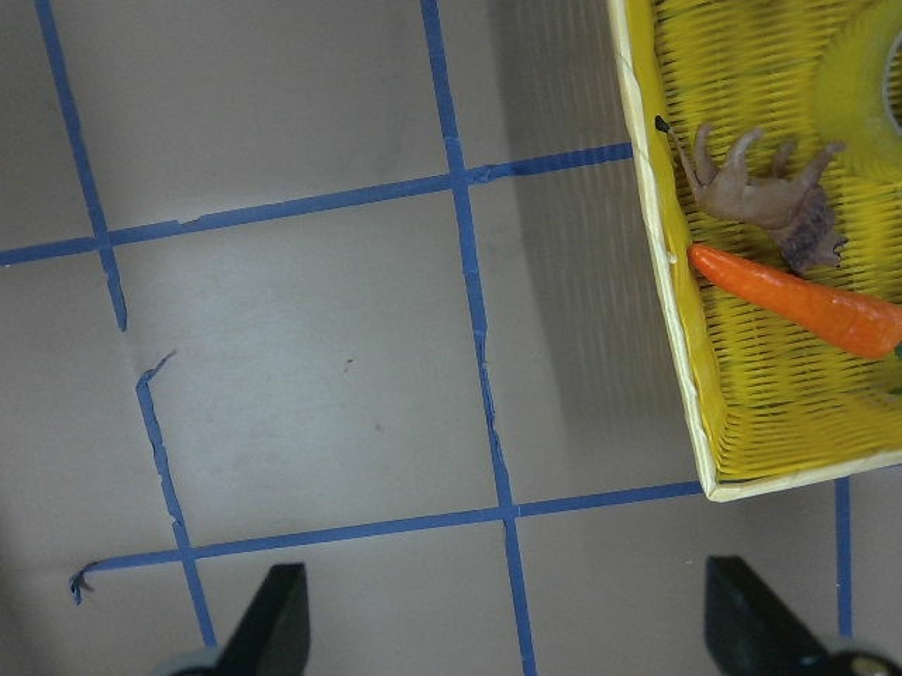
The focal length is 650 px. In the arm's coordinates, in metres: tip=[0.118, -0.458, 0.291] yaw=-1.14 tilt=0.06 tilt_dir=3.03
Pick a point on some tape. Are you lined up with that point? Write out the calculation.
Tape: pixel (853, 109)
Spot straight below the gripper: (487, 359)
Error right in the picture ≈ 0.204 m
Error up in the picture ≈ 0.149 m
Picture right, in the arm's axes = (cos(yaw), sin(yaw)) = (cos(-1.14), sin(-1.14)) = (0.418, -0.909)
Picture up, in the arm's axes = (-sin(yaw), cos(yaw)) = (0.909, 0.418)
Move = error right × picture right + error up × picture up = 0.204 × (0.418, -0.909) + 0.149 × (0.909, 0.418) = (0.221, -0.123) m
Goal = tip + move = (0.118, -0.458) + (0.221, -0.123) = (0.339, -0.581) m
Distance to move = √(0.221² + (-0.123)²) = 0.253 m
Lined up (within 0.02 m)? 0.253 ≥ 0.02, so no
